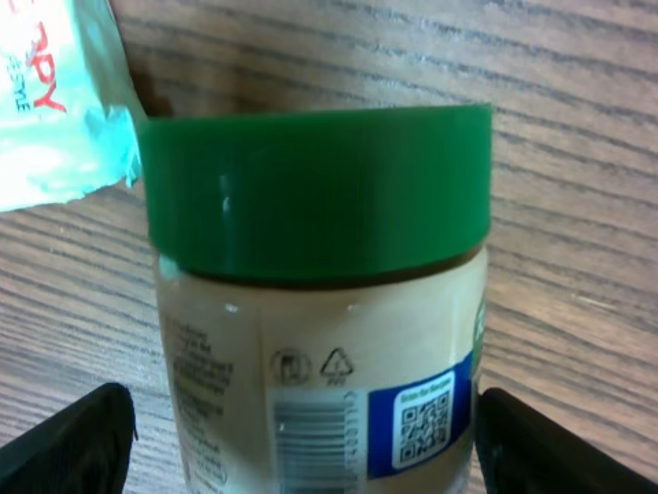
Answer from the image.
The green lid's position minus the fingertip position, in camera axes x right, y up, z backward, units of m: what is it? [0.003, 0.042, 0.033]
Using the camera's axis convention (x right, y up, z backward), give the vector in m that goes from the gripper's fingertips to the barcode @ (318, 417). [0.002, 0.008, 0.027]
